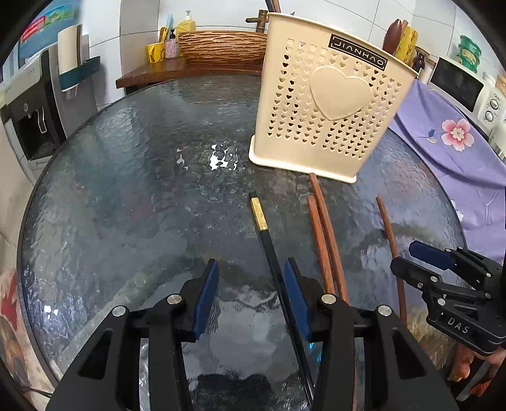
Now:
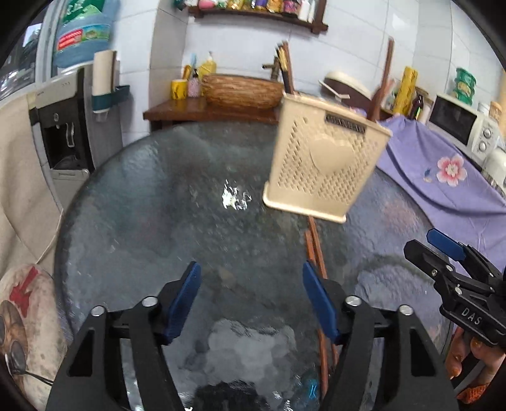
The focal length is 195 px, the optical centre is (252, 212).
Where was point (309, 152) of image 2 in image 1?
[309, 89]
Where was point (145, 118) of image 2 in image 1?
[118, 86]
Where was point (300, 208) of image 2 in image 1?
[299, 165]
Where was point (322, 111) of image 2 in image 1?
[325, 31]
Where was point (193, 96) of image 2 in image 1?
[171, 57]
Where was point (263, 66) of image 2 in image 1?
[247, 20]
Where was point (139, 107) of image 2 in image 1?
[113, 77]
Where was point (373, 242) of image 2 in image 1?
[390, 209]
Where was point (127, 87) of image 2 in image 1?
[97, 58]
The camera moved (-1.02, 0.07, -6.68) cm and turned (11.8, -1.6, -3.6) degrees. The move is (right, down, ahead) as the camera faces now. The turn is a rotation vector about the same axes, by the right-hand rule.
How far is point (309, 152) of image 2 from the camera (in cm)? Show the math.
In image 1: (309, 89)
Lens distortion: too large to triangulate
Estimated depth ≈ 21.6 cm
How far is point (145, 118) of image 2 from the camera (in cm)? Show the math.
In image 1: (118, 86)
Lens distortion: too large to triangulate
Estimated depth ≈ 63.5 cm
